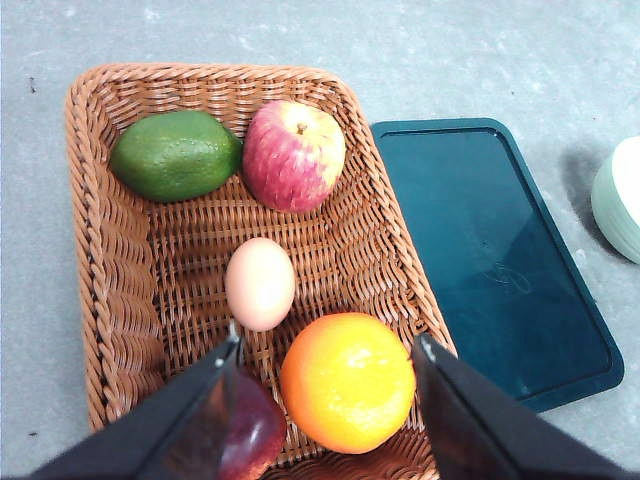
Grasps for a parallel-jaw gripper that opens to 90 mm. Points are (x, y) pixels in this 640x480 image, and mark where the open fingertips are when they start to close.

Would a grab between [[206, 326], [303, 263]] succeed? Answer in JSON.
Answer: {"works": true}

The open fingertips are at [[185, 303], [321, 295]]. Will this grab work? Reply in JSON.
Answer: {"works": true}

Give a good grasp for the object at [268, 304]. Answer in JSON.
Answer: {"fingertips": [[206, 289], [303, 292]]}

